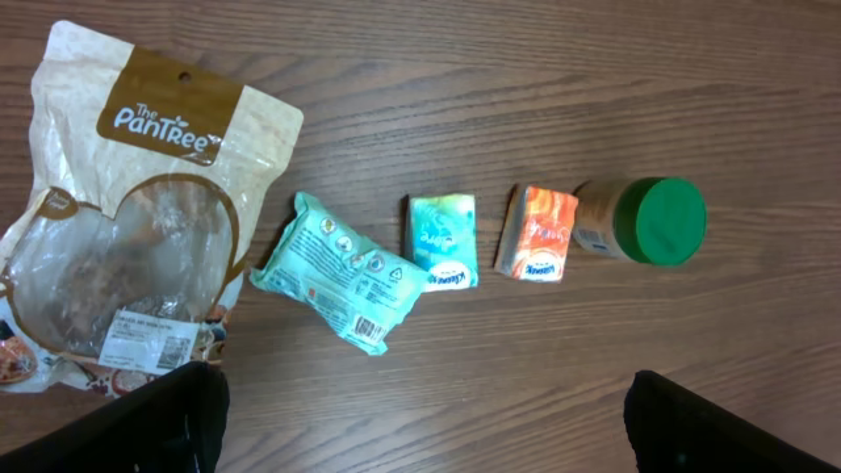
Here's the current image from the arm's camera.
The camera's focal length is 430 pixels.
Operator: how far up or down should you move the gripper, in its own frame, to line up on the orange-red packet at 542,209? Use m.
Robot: Down by 0.06 meters.
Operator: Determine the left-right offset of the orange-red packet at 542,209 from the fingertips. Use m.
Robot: Right by 0.10 meters.
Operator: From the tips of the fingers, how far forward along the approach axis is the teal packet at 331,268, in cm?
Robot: 19 centimeters.
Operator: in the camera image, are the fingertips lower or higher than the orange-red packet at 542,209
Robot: Lower.
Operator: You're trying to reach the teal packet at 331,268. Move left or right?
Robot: Left.
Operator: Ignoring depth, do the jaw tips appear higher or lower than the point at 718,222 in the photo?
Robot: Lower.
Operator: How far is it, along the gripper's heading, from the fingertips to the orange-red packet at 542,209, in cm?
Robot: 25 centimeters.
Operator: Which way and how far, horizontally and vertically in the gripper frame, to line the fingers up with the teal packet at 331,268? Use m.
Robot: Left by 0.06 meters / down by 0.08 meters.
